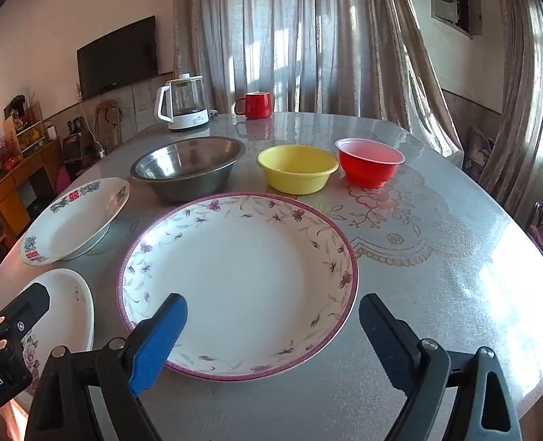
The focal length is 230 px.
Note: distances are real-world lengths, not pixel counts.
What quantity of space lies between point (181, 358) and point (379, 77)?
1.912 m

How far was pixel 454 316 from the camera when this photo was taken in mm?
152

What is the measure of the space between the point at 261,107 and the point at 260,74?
119.6cm

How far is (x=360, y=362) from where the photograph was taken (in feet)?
0.445

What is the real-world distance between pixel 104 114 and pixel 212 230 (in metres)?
2.429

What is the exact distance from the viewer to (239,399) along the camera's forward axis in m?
0.117

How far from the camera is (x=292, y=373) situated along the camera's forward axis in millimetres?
133

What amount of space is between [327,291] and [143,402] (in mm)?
168

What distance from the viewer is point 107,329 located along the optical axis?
0.492 ft

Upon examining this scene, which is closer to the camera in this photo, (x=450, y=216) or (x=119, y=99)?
(x=450, y=216)

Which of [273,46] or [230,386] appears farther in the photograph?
[273,46]

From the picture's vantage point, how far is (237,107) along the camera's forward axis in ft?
2.349

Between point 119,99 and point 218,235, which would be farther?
point 119,99

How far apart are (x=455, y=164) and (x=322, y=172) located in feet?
6.606

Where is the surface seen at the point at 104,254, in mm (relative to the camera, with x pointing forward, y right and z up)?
(225, -201, -39)

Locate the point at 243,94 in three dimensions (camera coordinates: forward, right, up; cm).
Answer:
(166.4, -22.6, 101.3)

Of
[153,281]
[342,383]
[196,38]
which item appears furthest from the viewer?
[196,38]

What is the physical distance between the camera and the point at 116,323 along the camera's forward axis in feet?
0.513

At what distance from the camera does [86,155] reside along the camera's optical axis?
1807mm

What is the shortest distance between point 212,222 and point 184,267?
0.067 m

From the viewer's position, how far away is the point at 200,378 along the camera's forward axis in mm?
105

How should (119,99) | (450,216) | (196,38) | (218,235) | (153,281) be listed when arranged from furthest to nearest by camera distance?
(119,99), (196,38), (450,216), (218,235), (153,281)

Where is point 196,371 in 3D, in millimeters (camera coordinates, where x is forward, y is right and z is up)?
(114, -45, -90)
